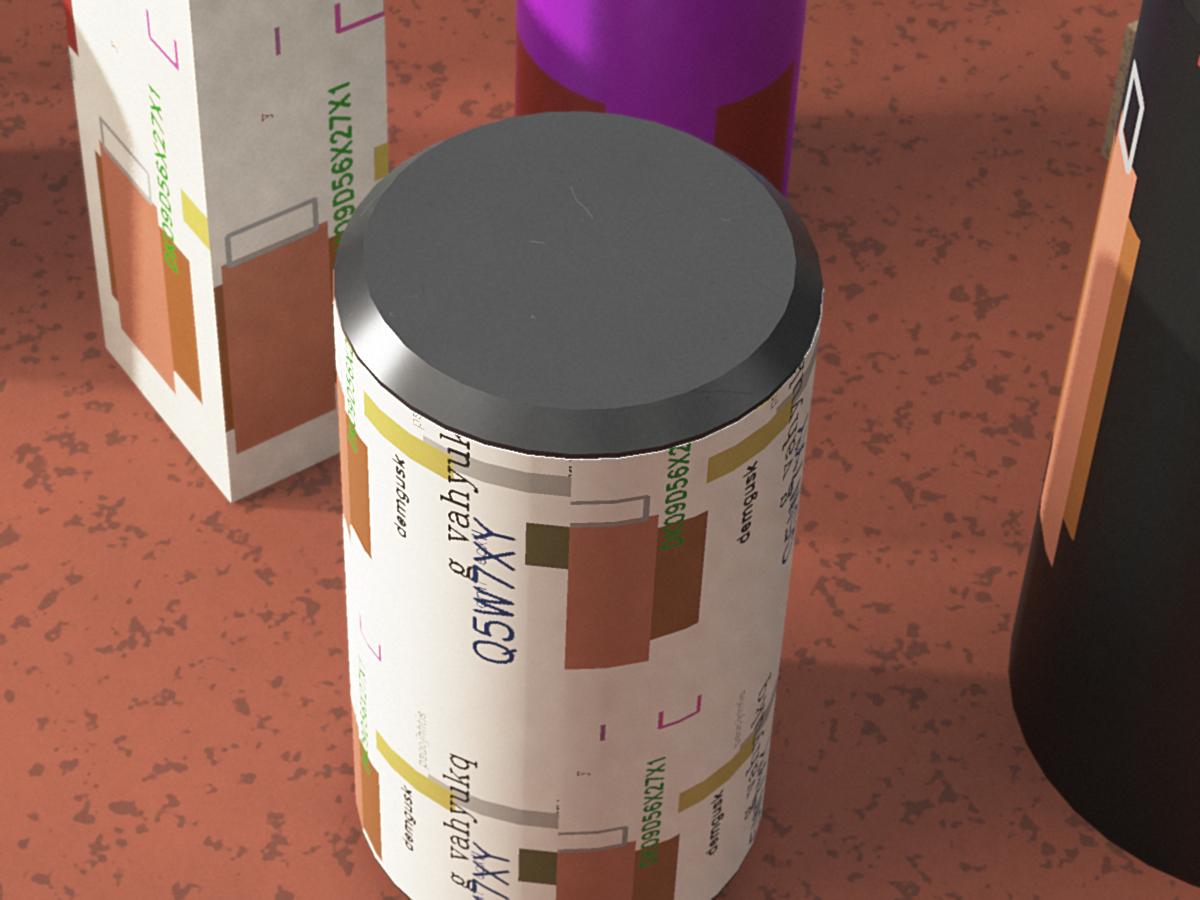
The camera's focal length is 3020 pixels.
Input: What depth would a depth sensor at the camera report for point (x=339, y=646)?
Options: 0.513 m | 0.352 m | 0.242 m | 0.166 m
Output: 0.513 m
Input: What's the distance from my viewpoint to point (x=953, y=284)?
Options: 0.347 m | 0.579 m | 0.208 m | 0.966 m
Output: 0.579 m
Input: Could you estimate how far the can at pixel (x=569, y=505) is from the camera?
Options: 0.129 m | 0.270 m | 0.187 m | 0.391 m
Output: 0.391 m
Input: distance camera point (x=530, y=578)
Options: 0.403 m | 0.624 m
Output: 0.403 m
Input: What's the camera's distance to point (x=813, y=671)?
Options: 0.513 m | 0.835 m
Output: 0.513 m
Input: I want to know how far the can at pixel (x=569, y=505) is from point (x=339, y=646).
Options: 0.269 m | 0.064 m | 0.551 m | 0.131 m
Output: 0.131 m
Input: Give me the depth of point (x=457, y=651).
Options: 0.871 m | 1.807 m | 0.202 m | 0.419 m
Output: 0.419 m
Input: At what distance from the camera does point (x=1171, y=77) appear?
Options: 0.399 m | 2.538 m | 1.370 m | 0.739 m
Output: 0.399 m
